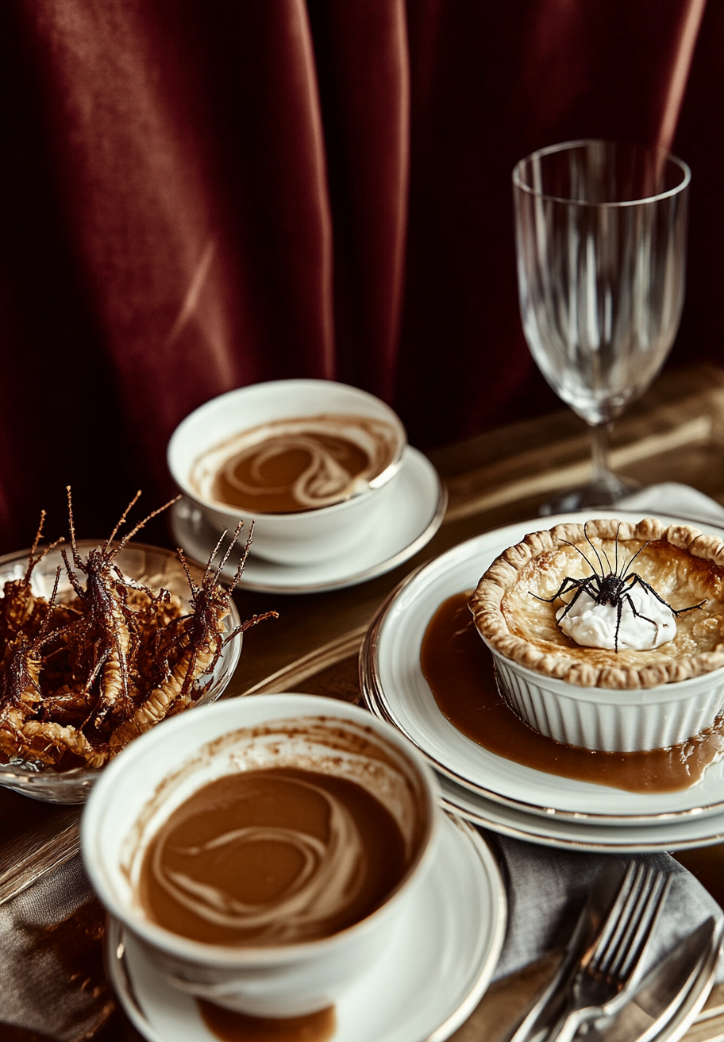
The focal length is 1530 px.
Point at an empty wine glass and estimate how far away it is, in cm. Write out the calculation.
Position in the image: (600, 278)
Opposite edges: (597, 503), (603, 140)
Apparent size = √((603 − 597)² + (503 − 140)²) = 363 px
True size ≈ 18.8 cm
Distance from the camera = focal length × true size / apparent size = 1530 × 18.8 / 363 = 79.2 cm
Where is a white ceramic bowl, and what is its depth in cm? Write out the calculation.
Position in the image: (229, 754)
Opposite edges: (106, 907), (425, 766)
Apparent size = √((425 − 106)² + (907 − 766)²) = 349 px
True size ≈ 12.1 cm
Distance from the camera = focal length × true size / apparent size = 1530 × 12.1 / 349 = 53.0 cm
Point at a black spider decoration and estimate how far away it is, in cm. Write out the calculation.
Position in the image: (607, 587)
Opposite edges: (530, 593), (699, 605)
Apparent size = √((699 − 530)² + (605 − 593)²) = 169 px
True size ≈ 6.9 cm
Distance from the camera = focal length × true size / apparent size = 1530 × 6.9 / 169 = 62.5 cm
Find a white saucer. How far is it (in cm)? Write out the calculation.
Position in the image: (350, 566)
Opposite edges: (198, 561), (442, 518)
Apparent size = √((442 − 198)² + (561 − 518)²) = 248 px
True size ≈ 12.5 cm
Distance from the camera = focal length × true size / apparent size = 1530 × 12.5 / 248 = 77.1 cm
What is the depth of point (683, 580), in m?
0.637
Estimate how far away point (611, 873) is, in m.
0.569
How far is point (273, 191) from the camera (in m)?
0.841
